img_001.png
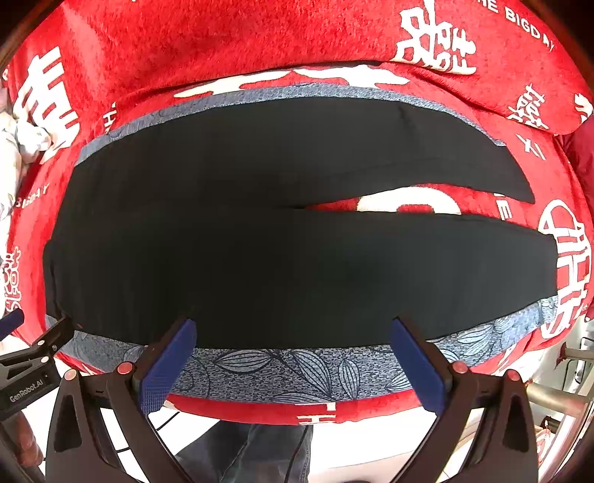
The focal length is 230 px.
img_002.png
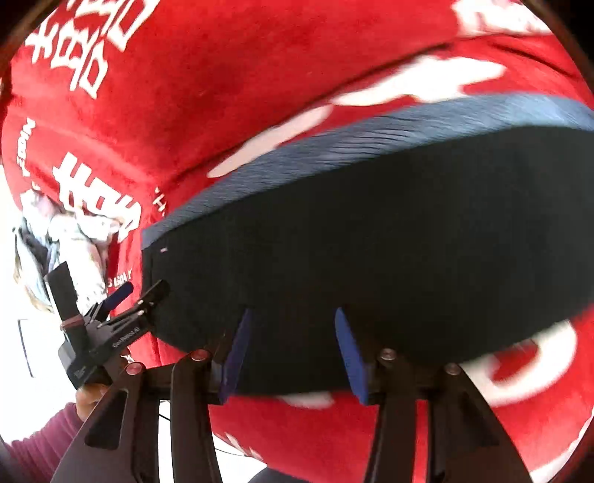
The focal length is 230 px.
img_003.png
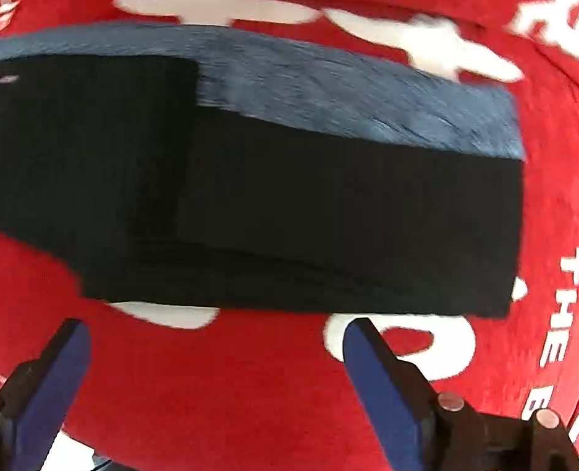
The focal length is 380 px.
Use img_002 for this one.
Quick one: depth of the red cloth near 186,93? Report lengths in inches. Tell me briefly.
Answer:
Maybe 7.2 inches.
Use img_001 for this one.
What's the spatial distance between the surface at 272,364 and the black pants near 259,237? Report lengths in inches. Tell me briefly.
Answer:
Somewhere around 3.7 inches.
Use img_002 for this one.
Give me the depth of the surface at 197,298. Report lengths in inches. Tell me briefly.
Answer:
Depth: 8.8 inches.
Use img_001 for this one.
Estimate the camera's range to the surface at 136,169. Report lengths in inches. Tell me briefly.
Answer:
Roughly 7.8 inches.
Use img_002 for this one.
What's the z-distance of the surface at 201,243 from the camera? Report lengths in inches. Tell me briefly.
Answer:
Roughly 9.0 inches.
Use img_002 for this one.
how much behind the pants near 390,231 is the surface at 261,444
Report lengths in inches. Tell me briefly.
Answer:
Just about 3.5 inches.
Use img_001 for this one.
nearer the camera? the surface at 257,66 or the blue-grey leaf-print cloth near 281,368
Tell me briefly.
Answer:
Closer: the blue-grey leaf-print cloth near 281,368
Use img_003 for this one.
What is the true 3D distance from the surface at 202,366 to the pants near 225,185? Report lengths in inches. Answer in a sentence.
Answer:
I'd say 5.2 inches.
